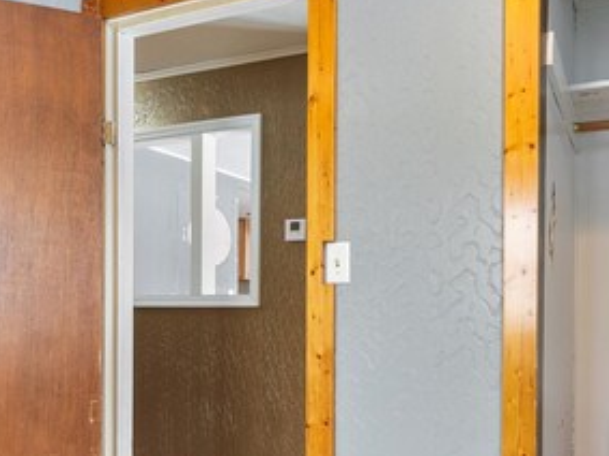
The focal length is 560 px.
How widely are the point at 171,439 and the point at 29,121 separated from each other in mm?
1899

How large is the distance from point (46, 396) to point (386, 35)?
151 centimetres

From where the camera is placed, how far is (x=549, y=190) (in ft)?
4.83

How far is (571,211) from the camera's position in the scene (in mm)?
2021

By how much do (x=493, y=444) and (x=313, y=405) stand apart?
52 cm

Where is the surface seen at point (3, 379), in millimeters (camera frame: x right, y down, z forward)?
(-879, 480, 1930)

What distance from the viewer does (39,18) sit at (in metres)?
2.07

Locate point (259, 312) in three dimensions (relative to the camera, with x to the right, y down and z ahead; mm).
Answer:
(-203, 453, 2994)

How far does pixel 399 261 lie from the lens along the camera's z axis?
1469 mm

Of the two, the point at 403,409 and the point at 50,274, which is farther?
the point at 50,274

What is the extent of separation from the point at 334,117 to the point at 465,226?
1.60ft

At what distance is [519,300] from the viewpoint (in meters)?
1.26

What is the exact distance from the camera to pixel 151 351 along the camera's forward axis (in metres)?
3.34

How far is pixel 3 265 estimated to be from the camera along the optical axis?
1971mm

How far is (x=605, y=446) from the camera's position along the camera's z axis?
6.45ft

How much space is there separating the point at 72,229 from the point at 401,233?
112 centimetres

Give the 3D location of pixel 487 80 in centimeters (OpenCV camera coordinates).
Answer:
(46, -36, 138)

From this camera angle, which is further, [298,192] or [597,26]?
[298,192]

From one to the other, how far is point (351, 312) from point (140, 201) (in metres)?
2.79

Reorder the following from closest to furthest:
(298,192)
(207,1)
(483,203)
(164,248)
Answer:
(483,203), (207,1), (298,192), (164,248)

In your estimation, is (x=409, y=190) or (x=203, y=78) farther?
(x=203, y=78)

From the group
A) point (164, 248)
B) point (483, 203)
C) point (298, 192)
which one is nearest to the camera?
point (483, 203)

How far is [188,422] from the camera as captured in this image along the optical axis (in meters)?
3.16
